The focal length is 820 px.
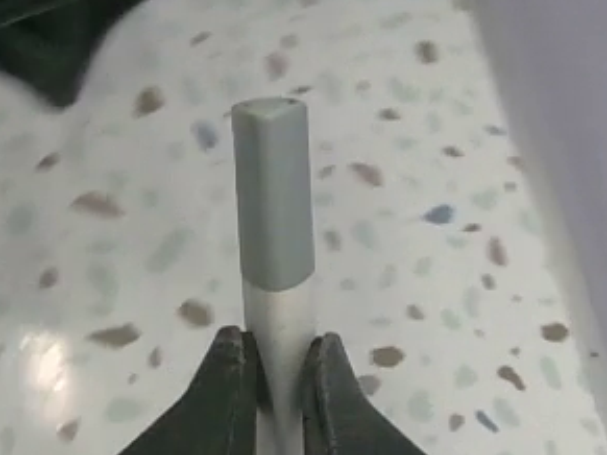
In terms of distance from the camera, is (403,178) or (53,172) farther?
(403,178)

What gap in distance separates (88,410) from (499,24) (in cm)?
40.4

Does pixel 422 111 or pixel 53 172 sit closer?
pixel 53 172

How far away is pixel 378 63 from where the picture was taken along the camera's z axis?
21.79 inches

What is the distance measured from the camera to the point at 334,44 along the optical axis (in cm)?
54.8

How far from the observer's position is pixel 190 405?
0.348 feet

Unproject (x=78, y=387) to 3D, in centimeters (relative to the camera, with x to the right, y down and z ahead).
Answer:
(-11.3, 8.0, 40.6)

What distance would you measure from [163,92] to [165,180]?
2.28 inches

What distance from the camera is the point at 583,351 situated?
51.7 centimetres

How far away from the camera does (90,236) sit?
0.440 meters

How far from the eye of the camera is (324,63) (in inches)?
21.19

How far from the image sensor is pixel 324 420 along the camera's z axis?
0.100 metres

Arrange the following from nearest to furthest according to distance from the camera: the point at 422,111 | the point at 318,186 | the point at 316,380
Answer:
the point at 316,380
the point at 318,186
the point at 422,111

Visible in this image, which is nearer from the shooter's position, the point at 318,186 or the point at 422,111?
the point at 318,186

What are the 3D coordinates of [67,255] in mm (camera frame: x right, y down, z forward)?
(-125, 15, 431)

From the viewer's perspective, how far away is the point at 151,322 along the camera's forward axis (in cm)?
43.2

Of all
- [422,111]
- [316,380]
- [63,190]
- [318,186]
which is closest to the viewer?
[316,380]

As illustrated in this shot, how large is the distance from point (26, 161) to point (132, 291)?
0.092m

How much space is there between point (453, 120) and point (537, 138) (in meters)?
0.066

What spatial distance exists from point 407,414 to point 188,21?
273 mm

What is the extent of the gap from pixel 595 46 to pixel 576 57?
0.061ft

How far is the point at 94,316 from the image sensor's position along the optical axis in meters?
0.423

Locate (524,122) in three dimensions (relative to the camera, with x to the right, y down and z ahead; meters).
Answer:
(0.154, -0.073, 0.577)
